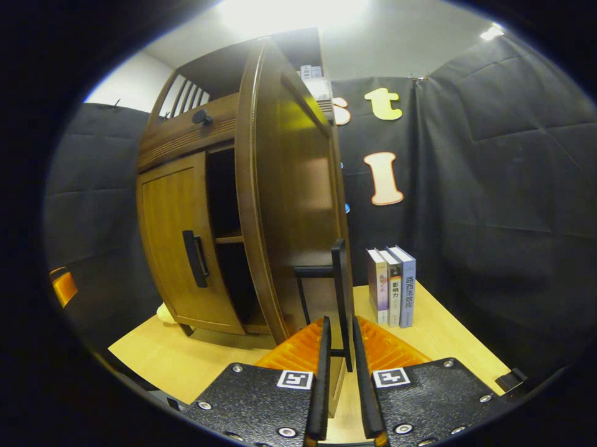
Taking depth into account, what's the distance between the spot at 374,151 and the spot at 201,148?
Roughly 34.8 inches.
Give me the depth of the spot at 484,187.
Roughly 18.0 inches.
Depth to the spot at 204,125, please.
Roughly 15.1 inches.
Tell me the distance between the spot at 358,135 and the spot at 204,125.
Roughly 34.1 inches.
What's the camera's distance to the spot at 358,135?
Roughly 38.6 inches.
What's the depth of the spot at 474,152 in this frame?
Roughly 18.8 inches.
